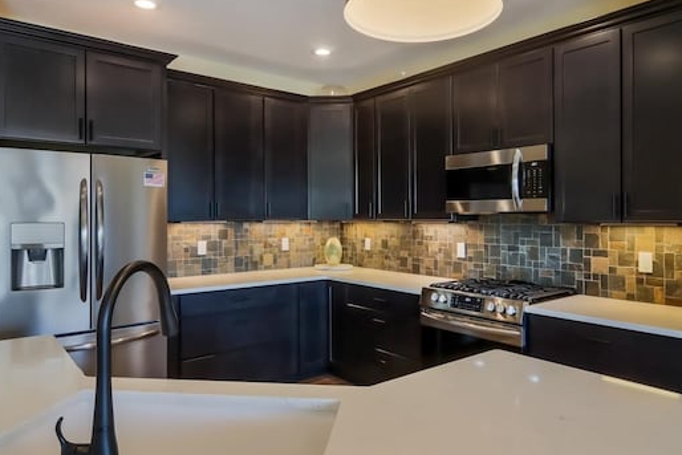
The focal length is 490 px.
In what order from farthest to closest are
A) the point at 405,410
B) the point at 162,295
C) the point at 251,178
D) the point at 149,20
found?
1. the point at 251,178
2. the point at 149,20
3. the point at 405,410
4. the point at 162,295

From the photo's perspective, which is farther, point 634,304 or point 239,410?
point 634,304

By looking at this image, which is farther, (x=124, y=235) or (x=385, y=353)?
(x=385, y=353)

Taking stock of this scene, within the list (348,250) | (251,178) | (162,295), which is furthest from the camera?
(348,250)

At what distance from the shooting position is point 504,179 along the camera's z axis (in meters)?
3.01

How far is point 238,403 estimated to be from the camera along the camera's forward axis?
4.16 feet

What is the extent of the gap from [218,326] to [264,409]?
233 centimetres

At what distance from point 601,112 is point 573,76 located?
28 cm

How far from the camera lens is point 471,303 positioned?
2.90 m

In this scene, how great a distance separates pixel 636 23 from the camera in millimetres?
2409

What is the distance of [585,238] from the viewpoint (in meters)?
2.97

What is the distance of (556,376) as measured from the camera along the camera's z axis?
1414mm

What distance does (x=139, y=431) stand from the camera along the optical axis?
1.25 meters

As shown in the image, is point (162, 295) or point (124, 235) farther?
point (124, 235)

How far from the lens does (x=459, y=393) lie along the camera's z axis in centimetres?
129

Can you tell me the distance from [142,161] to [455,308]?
2.11m

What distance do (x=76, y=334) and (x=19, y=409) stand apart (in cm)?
169

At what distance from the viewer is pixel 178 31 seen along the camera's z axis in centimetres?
328

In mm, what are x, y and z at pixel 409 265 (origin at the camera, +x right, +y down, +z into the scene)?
(590, 331, 4179)

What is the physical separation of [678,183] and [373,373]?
7.65 feet

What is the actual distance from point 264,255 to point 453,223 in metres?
1.69

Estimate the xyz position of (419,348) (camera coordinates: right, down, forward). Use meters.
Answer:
(0.53, 0.81, 3.26)

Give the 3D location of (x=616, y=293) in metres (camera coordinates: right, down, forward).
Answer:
(1.61, 0.39, 2.81)
